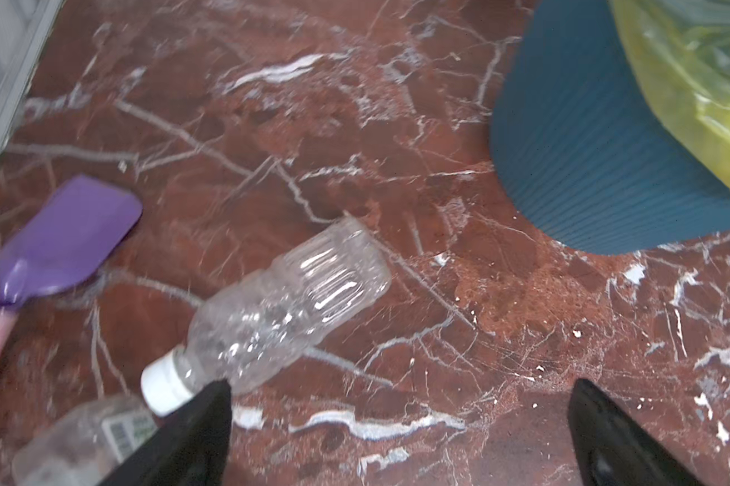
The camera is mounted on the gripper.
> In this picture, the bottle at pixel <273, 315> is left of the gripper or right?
Left.
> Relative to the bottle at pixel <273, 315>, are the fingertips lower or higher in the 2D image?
Lower.
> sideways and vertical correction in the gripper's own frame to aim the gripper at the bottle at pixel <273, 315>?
7.7 cm to the left, 8.1 cm down.
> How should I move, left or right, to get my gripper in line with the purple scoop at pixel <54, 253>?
Left.
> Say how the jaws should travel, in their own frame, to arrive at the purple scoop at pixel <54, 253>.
24.4 cm to the left, 6.9 cm down, 15.4 cm forward.
